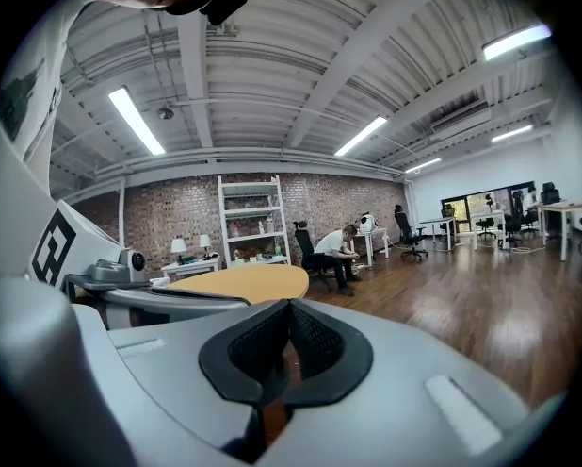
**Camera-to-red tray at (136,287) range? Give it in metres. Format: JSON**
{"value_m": null}

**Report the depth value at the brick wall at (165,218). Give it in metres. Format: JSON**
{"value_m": 2.15}

